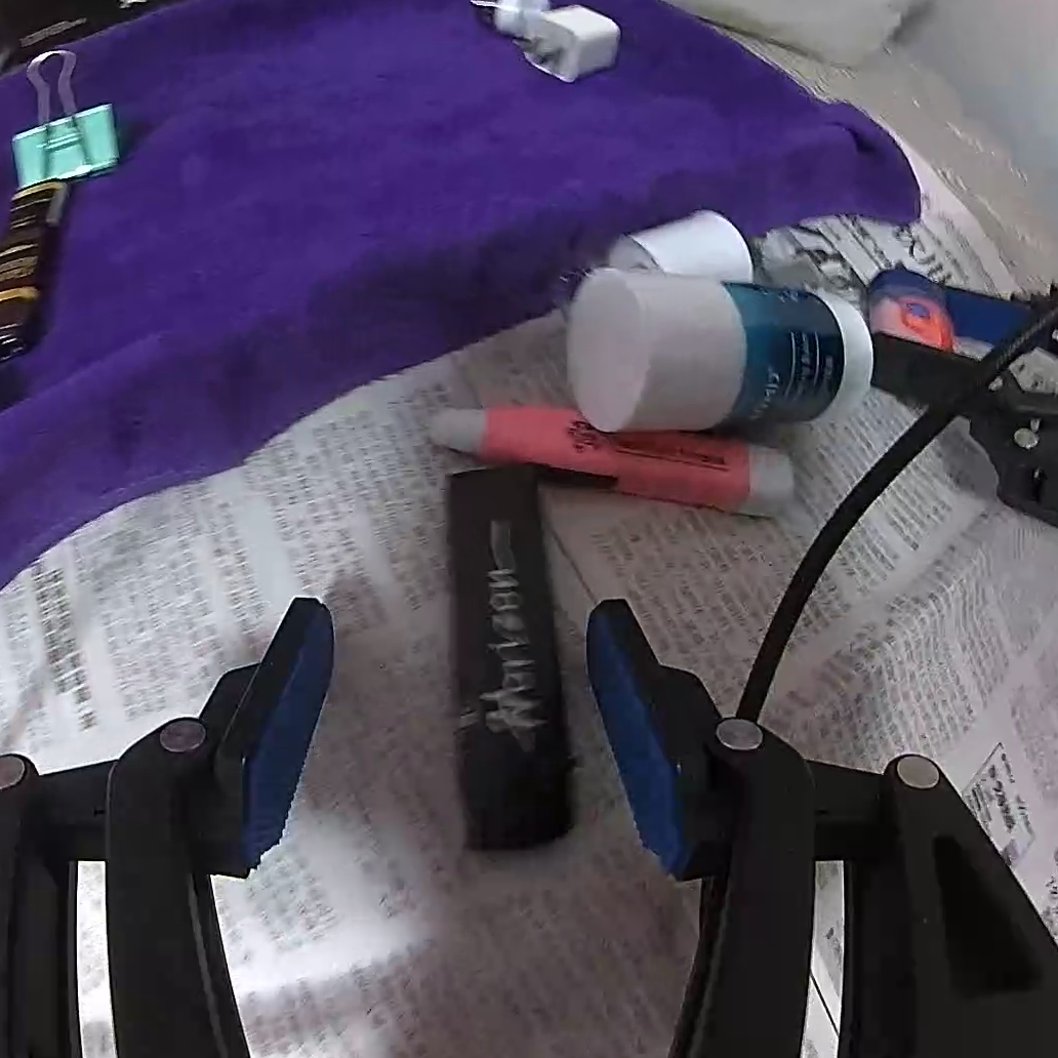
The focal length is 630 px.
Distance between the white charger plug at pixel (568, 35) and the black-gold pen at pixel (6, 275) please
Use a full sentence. The vector from the white charger plug to the black-gold pen has a length of 0.226 m.
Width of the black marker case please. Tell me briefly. For the black marker case, the width is 0.021 m.
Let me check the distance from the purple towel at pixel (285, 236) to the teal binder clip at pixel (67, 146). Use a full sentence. distance from the purple towel to the teal binder clip is roughly 0.107 m
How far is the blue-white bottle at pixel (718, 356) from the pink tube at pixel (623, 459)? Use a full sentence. The blue-white bottle and the pink tube sit about 0.032 m from each other.
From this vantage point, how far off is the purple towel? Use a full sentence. In this image, the depth of the purple towel is roughly 0.175 m.
